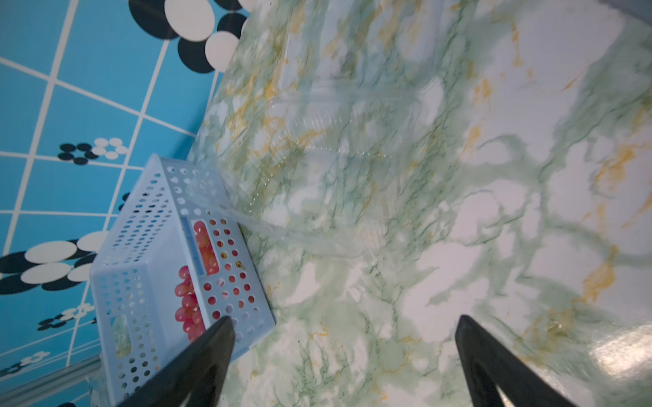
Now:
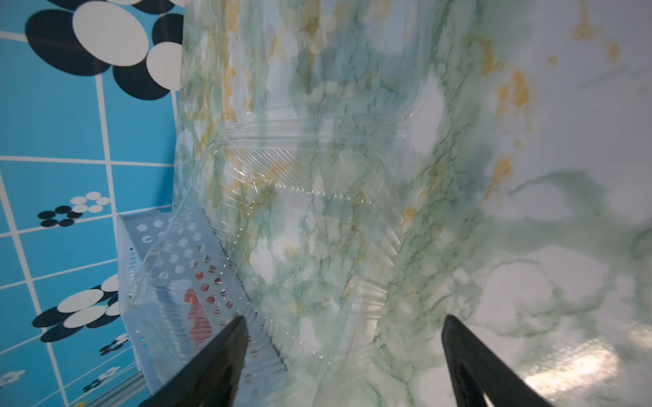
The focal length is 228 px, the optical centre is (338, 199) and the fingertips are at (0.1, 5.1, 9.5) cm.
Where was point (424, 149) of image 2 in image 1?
[428, 121]
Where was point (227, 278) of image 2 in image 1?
[234, 233]
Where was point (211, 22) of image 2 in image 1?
[275, 24]
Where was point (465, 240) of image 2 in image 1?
[448, 180]
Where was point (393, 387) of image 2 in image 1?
[382, 310]
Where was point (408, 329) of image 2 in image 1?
[401, 254]
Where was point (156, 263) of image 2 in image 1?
[179, 200]
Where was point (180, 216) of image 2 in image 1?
[201, 172]
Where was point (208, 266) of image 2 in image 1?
[220, 218]
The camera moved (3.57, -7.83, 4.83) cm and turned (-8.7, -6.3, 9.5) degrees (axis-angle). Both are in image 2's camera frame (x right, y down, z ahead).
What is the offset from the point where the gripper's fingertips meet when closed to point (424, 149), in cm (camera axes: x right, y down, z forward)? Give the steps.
In image 1: (428, 121)
Lens distortion: small
Without the rotation = (428, 121) rotated by (8.7, 6.3, -9.5) degrees = (447, 56)
Parallax in y = 56 - 149 = -93 px
Pixels from centre = 56 - 199 = -143 px
Depth = (focal length × move down - pixels from centre × move ahead) / parallax = (228 × (-7.83) - (-143) × 4.83) / (-93) = (-1785.24 - (-690.69)) / (-93) = -1094.55 / (-93) = 11.8 cm
Right of the camera ≈ 4.5 cm
Down from the camera ≈ -2.4 cm
Offset = (right, down, depth) - fingertips = (4.5, -2.4, 11.8) - (0.1, 5.1, 9.5) = (4.4, -7.5, 2.3) cm
Would the fingertips close on that exact spot? no
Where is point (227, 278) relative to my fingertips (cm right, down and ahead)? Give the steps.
In image 1: (234, 233)
Lens distortion: small
Without the rotation = (234, 233) rotated by (8.7, 6.3, -9.5) degrees = (268, 211)
Parallax in y = 211 - 278 = -67 px
Pixels from centre = 211 - 199 = 12 px
Depth = (focal length × move down - pixels from centre × move ahead) / parallax = (228 × (-7.83) - 12 × 4.83) / (-67) = (-1785.24 - 57.96) / (-67) = -1843.2 / (-67) = 27.5 cm
Right of the camera ≈ -13.5 cm
Down from the camera ≈ 9.1 cm
Offset = (right, down, depth) - fingertips = (-13.5, 9.1, 27.5) - (0.1, 5.1, 9.5) = (-13.6, 4.0, 18.0) cm
Would the fingertips close on that exact spot? no
